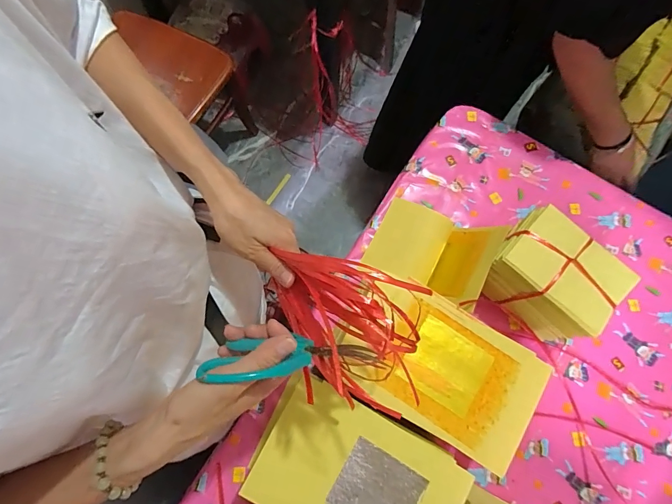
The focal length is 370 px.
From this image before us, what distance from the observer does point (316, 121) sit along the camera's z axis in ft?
5.002

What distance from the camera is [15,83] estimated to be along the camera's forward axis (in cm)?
18.4

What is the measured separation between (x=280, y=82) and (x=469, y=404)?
1.459 metres

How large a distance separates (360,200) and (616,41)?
35.04 inches

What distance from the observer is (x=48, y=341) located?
194mm

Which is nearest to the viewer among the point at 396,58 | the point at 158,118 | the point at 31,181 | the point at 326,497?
the point at 31,181

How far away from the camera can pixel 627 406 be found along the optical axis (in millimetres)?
599

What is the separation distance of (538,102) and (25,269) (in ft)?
3.659

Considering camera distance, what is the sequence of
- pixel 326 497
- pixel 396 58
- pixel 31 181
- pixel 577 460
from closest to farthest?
pixel 31 181, pixel 326 497, pixel 577 460, pixel 396 58

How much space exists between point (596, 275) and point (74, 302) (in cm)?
60.7

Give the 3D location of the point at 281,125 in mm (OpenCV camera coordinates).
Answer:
(-225, -522, 1533)

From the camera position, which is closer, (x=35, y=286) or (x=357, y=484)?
(x=35, y=286)

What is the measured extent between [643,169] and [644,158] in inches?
0.90

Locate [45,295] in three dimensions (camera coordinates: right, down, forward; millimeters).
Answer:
(-149, 22, 191)

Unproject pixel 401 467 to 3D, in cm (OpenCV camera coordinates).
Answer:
(8.4, 27.8, 47.9)

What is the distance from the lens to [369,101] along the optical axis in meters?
1.568

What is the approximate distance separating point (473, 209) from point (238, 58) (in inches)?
45.79

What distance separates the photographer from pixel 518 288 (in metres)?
0.549

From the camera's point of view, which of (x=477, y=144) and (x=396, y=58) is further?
(x=396, y=58)

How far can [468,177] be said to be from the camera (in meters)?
0.688

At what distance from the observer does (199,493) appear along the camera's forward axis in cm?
54.8

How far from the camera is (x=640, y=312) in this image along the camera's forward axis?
0.636 metres

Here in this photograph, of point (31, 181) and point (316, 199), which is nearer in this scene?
point (31, 181)
